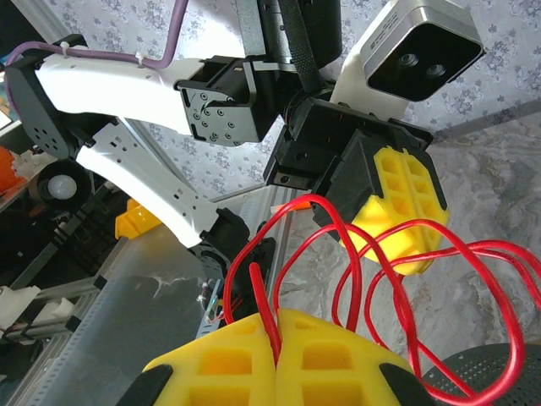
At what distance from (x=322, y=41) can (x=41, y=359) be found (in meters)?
0.88

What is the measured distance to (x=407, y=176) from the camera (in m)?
0.17

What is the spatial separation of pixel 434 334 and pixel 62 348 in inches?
29.95

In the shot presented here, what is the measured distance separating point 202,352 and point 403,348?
375 mm

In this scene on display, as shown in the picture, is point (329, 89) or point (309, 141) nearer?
point (309, 141)

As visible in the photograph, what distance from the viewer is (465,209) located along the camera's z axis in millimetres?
475

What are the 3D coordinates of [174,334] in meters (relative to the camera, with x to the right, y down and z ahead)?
(-0.173, 0.233, 0.584)

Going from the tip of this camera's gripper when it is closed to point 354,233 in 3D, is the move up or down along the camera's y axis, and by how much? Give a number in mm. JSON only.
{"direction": "up", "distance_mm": 20}

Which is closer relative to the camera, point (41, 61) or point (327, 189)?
point (327, 189)

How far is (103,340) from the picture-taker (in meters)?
0.67

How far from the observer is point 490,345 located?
0.28 m

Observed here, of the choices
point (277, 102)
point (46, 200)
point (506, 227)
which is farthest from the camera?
point (46, 200)

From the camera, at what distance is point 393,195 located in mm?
161

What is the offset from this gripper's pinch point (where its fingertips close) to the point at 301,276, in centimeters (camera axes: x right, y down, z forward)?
(4.7, 8.3, 44.3)

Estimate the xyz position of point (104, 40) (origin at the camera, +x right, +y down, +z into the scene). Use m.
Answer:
(-0.348, -0.339, 0.680)

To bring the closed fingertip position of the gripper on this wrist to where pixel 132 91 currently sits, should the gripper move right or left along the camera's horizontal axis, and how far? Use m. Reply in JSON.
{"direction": "left", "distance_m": 0.135}

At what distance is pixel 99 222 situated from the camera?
3337mm

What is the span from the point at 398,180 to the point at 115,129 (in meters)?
0.39

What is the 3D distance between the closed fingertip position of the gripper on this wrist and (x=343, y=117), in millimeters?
129

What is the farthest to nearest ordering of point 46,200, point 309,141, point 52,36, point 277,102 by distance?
1. point 46,200
2. point 52,36
3. point 277,102
4. point 309,141

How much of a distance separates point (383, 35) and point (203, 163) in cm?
69.6

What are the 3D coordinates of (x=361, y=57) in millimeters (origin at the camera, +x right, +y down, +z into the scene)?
(51, -83, 188)

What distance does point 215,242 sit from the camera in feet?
1.55

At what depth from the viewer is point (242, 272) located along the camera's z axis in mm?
533

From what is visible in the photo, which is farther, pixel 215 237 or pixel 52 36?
pixel 52 36

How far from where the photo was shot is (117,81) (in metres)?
0.32

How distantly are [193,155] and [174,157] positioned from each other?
0.184 ft
